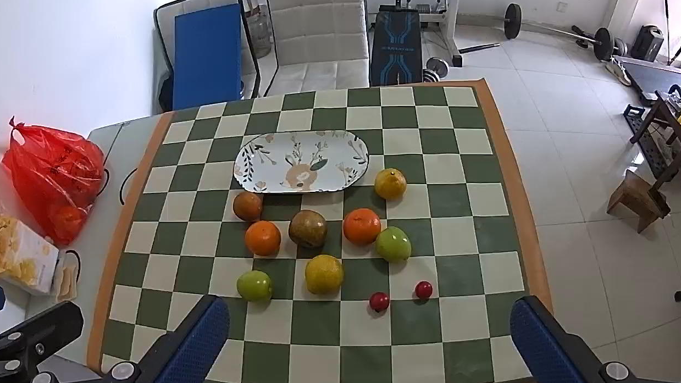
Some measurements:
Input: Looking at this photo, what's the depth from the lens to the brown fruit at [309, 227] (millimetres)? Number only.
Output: 550
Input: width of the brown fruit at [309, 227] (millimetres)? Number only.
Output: 63
